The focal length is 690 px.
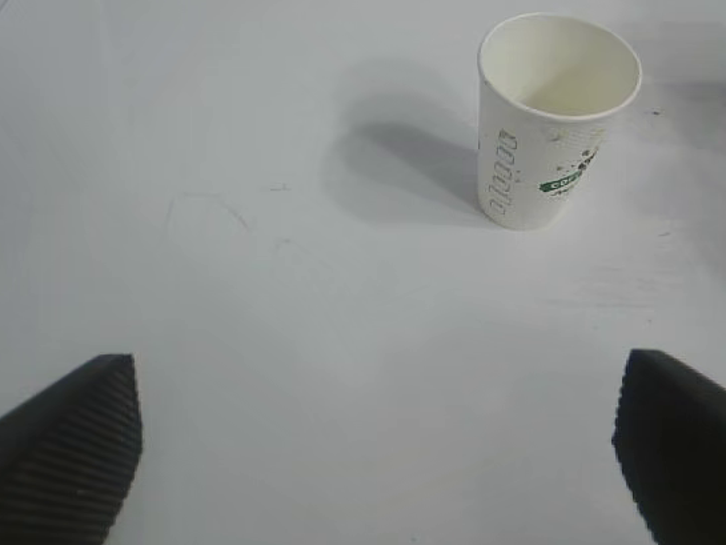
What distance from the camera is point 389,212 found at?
450mm

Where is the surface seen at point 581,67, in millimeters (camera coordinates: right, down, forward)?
(127, -119, 390)

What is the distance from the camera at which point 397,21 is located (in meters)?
0.56

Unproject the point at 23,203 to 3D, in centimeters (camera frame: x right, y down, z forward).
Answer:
(-22.0, -4.5, 45.5)

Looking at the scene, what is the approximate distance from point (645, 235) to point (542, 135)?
0.476 ft

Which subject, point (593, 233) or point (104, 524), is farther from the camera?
point (593, 233)

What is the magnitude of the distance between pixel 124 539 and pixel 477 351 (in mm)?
202

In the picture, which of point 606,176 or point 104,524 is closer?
point 104,524

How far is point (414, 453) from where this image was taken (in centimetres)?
35.7

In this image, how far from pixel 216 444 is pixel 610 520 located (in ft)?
0.65

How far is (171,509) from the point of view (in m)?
0.34

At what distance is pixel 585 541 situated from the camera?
1.089ft

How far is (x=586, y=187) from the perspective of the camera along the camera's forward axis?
0.46 m

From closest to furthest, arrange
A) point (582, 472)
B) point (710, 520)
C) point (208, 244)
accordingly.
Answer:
1. point (710, 520)
2. point (582, 472)
3. point (208, 244)

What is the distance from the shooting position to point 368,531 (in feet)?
1.10

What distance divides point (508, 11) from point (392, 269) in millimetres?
286

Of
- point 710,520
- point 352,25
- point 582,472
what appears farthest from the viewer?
point 352,25

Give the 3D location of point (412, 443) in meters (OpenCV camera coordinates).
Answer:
(0.026, 0.088, 0.360)

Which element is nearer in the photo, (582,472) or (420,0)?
(582,472)

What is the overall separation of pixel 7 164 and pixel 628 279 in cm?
41.5

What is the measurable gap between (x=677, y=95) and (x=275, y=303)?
345 mm

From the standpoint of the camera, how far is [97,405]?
0.11m

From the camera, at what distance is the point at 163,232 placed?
44.1 cm
